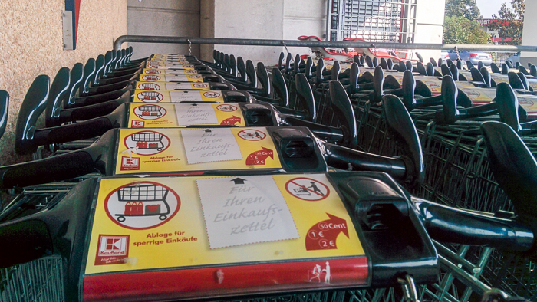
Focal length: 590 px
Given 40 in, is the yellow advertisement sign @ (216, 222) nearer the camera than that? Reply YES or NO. YES.
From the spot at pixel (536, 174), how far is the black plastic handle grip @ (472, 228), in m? About 0.079 m, straight-line.
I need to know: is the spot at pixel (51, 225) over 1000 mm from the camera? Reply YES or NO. NO.
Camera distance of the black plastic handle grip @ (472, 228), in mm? Looks like 579 mm.
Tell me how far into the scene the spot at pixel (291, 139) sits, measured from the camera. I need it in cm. The camera is 83.1 cm from the spot at pixel (291, 139).
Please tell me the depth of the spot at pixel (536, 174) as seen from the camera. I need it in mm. 567 mm from the camera.
